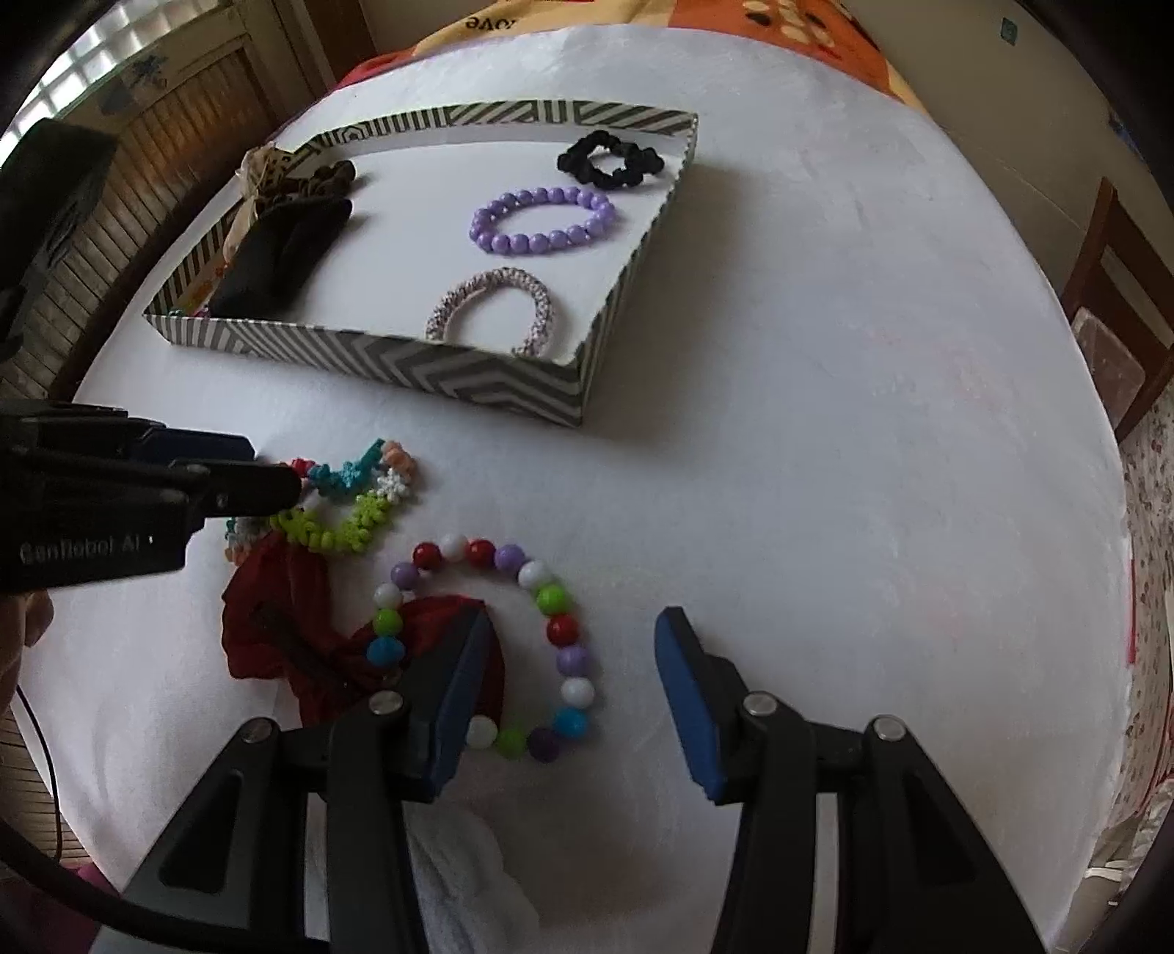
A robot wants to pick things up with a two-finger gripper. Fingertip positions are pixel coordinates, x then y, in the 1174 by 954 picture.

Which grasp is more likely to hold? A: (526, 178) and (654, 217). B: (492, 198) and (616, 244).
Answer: B

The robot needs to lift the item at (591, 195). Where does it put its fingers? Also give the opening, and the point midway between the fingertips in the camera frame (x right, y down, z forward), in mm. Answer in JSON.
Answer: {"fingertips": [[459, 233], [621, 203]], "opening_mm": 86, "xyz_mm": [-13, -149, 199]}

